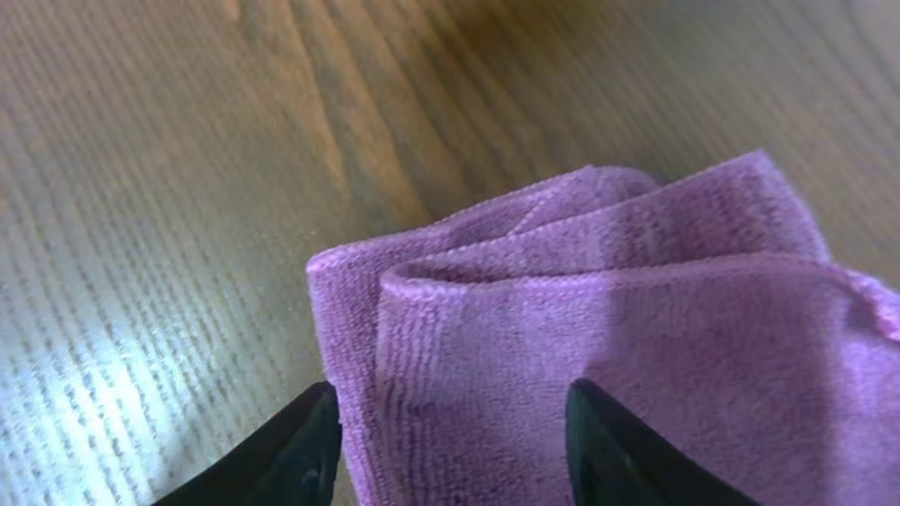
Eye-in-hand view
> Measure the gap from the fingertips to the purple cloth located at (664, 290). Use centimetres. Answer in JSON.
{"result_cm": 7.1}
